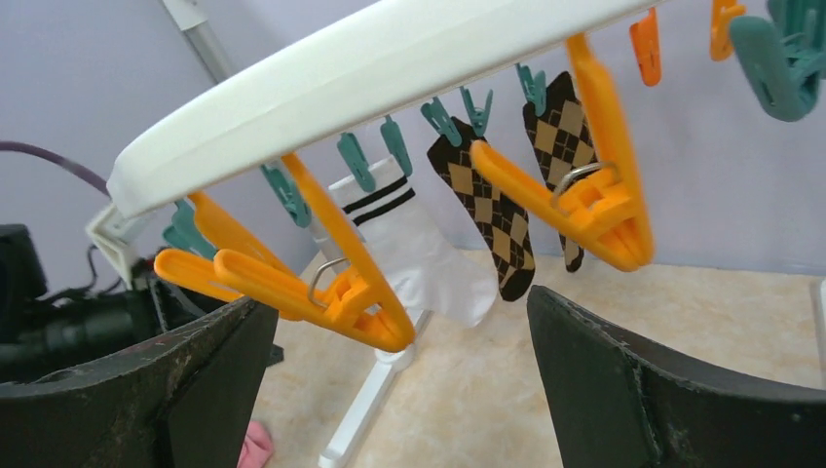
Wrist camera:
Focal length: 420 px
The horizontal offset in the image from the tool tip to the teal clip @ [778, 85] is 12.4 cm right.
